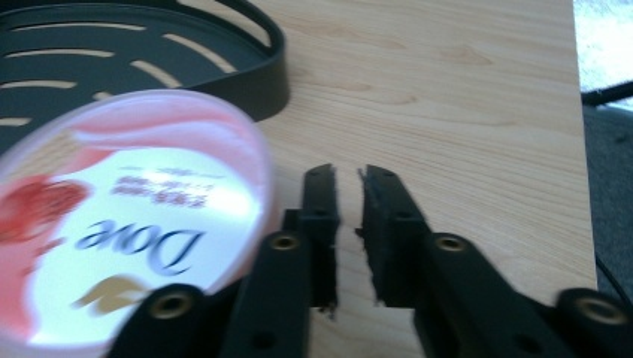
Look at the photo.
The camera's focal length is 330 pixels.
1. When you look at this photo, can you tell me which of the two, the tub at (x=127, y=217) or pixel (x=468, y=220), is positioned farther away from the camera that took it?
pixel (x=468, y=220)
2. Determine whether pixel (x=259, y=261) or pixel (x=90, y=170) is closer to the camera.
pixel (x=259, y=261)
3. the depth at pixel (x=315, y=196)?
0.088 m
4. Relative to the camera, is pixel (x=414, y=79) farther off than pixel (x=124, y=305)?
yes
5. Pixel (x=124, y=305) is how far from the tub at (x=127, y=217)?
0.028 m
